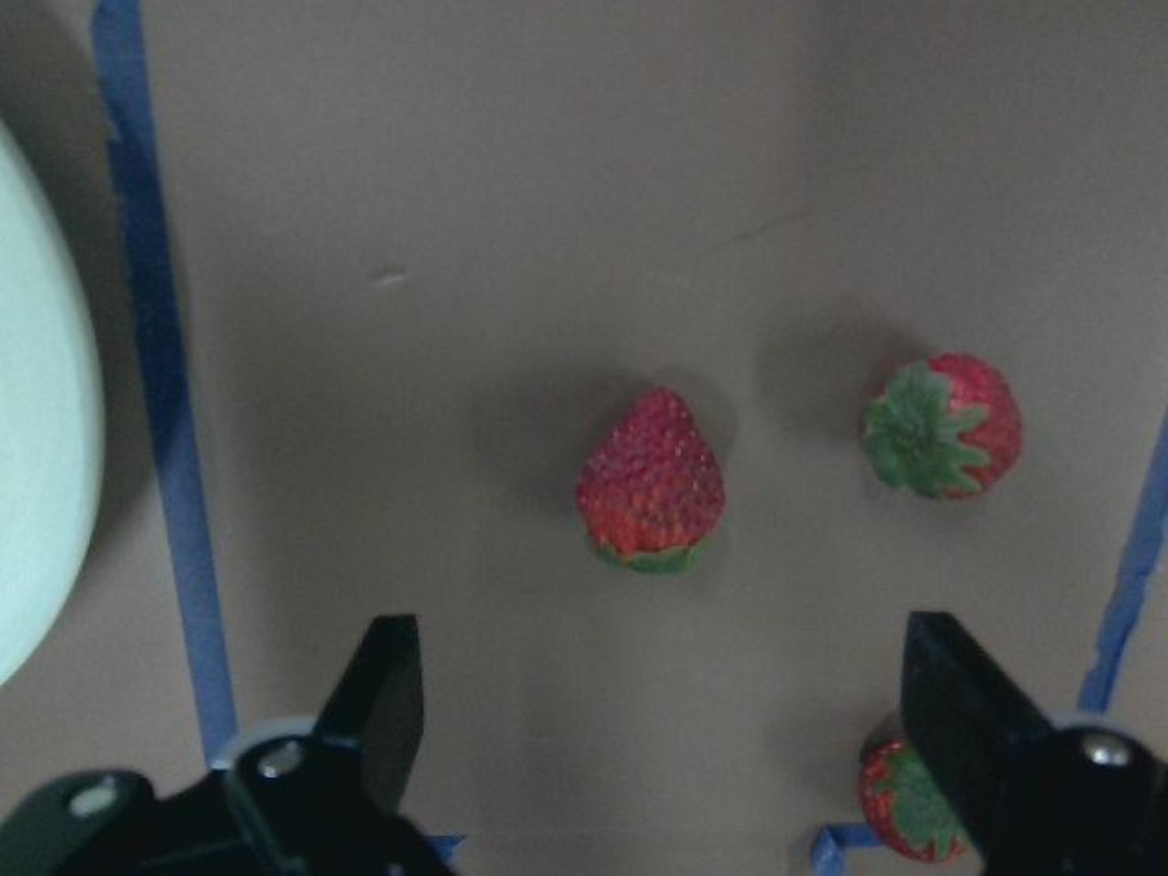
I need the mint-green plate seen at (50, 378) at the strawberry seen at (650, 497). Do I move it left or right in the picture?
1: right
2: left
1
Does the strawberry seen at (650, 497) measure more than 10 millimeters in width?
1: No
2: Yes
2
